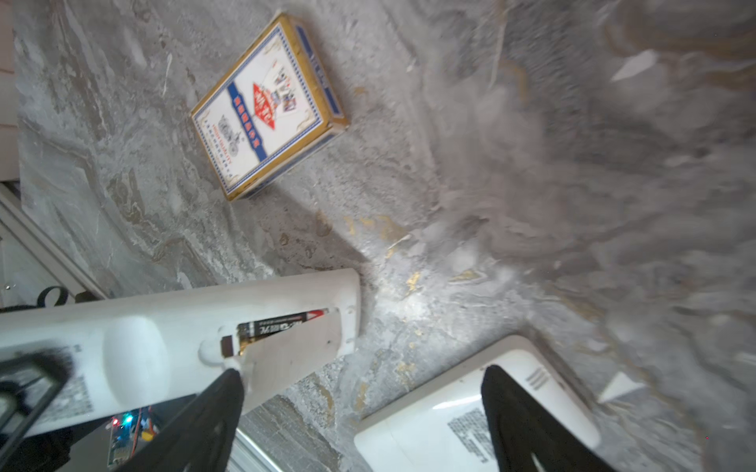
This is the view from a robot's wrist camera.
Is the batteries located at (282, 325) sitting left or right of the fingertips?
Left
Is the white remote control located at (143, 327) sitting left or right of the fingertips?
Left
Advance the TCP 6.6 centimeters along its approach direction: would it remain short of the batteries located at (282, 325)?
No
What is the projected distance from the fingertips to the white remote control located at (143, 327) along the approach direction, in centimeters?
Around 2.2 centimeters
